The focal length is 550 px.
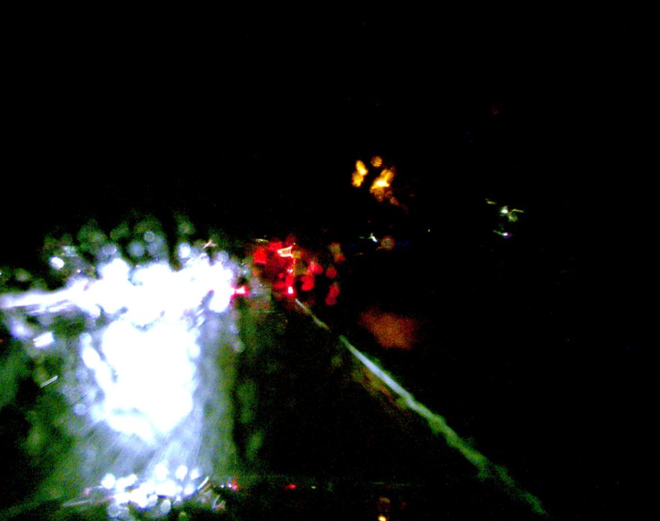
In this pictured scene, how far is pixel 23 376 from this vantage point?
4.83 metres

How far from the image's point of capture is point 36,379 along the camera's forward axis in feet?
16.8

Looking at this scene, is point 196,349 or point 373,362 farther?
point 196,349

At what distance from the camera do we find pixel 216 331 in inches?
518

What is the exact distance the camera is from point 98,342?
36.1ft

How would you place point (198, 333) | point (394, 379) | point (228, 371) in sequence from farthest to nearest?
point (198, 333) → point (228, 371) → point (394, 379)

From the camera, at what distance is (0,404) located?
443cm

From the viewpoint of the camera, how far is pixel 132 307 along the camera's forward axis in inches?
670

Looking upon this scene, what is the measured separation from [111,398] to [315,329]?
25.2ft

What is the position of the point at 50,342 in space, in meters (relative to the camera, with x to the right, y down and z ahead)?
(-2.96, 0.86, 5.51)

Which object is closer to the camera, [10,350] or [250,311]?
[10,350]

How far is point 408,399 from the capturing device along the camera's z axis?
21.7ft

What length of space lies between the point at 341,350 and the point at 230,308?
4466 millimetres

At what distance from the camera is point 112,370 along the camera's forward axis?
26.3ft

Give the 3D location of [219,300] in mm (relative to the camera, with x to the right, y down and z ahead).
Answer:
(-2782, 1010, 13571)

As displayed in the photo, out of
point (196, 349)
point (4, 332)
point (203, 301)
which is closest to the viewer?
point (4, 332)

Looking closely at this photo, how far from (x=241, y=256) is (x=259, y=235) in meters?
0.70

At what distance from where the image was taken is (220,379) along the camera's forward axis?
7.45 metres

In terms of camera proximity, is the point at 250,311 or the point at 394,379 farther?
the point at 250,311

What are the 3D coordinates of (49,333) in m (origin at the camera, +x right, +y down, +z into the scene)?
(-2.90, 0.75, 5.37)

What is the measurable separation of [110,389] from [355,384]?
316 centimetres

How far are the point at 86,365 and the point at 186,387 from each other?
250 centimetres

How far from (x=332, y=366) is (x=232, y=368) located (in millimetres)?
1519
